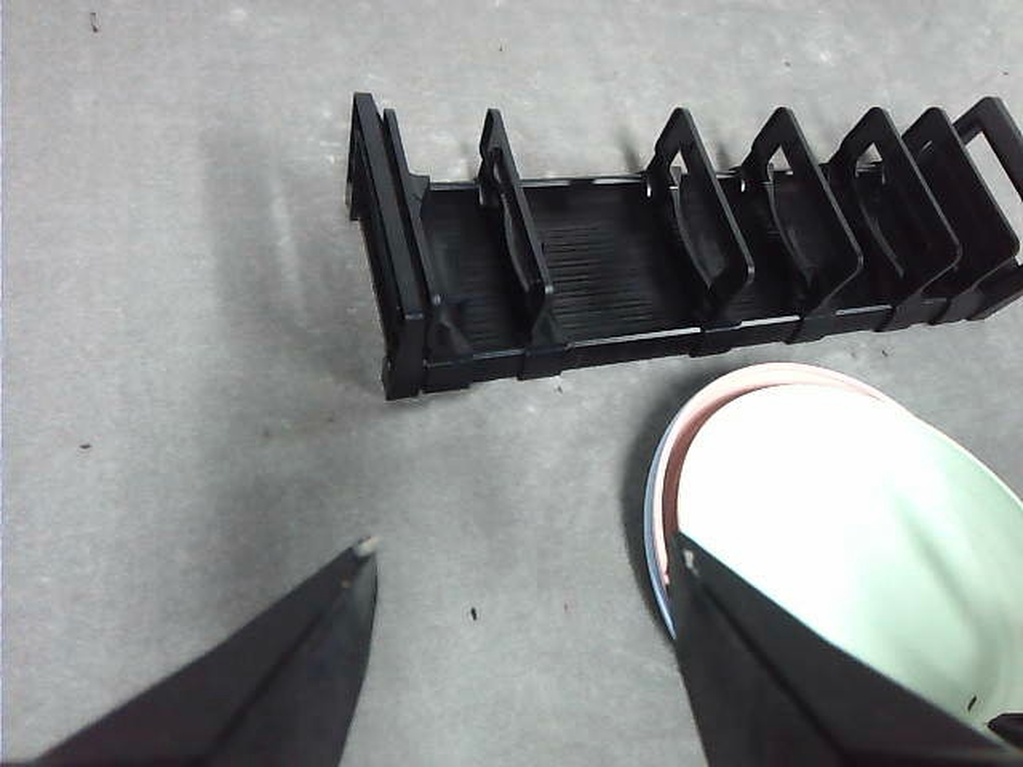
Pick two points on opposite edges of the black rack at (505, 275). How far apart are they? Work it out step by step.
True span ≈ 13.1 cm
Edge pixels: (685, 111), (685, 353)
Span in the image = 353 − 111 = 242 px
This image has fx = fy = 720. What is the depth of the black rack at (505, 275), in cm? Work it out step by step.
Depth = focal length × true span ÷ span in the image = 720 × 13.1 ÷ 242 = 39.0 cm
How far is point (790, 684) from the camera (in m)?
0.08
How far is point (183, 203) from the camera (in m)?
0.37
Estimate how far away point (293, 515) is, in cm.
32.1
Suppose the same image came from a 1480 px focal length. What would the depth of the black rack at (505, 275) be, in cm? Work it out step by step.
Depth = focal length × true span ÷ span in the image = 1480 × 13.1 ÷ 242 = 80.1 cm
